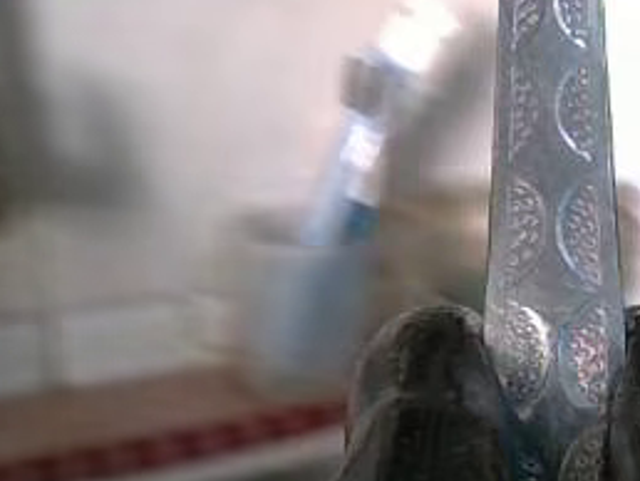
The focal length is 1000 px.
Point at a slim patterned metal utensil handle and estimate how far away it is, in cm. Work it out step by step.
Pixel: (554, 303)
Endpoints: (492, 234), (616, 234)
Apparent span = 616 − 492 = 124 px
True span ≈ 1.3 cm
Depth = focal length × true span / apparent span = 1000 × 1.3 / 124 = 10.5 cm
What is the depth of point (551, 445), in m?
0.09
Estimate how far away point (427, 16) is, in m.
0.41
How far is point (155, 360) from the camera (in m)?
0.48
